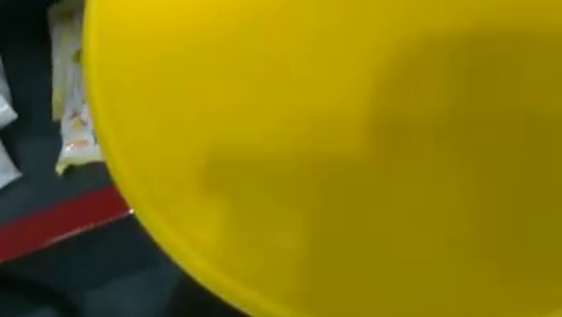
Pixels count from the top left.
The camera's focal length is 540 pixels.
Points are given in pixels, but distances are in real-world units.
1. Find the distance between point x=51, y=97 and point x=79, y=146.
Best guess: 4.1 inches.
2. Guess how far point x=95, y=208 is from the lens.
22.9 inches.
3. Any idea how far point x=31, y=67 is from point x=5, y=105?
roughly 2.8 inches
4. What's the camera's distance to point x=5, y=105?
That's 24.2 inches.
